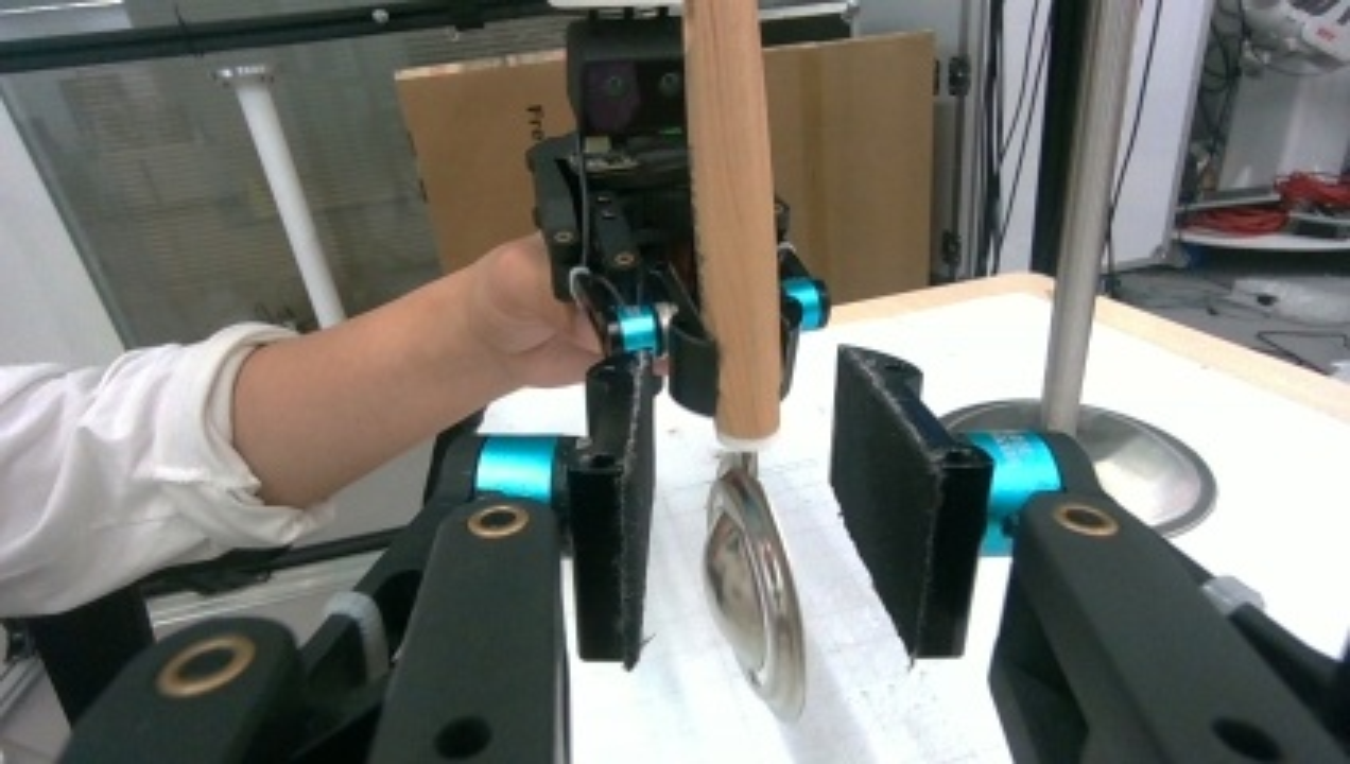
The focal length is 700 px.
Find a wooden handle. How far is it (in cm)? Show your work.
Location: (724, 55)
Edges: (694, 226), (771, 221)
Size in pixels = √((771 − 694)² + (226 − 221)²) = 77 px
Real size ≈ 1.7 cm
Depth = focal length × real size ÷ size in pixels = 700 × 1.7 ÷ 77 = 15.5 cm
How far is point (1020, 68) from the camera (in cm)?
128.4
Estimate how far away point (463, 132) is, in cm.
168.2
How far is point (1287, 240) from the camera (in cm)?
220.7
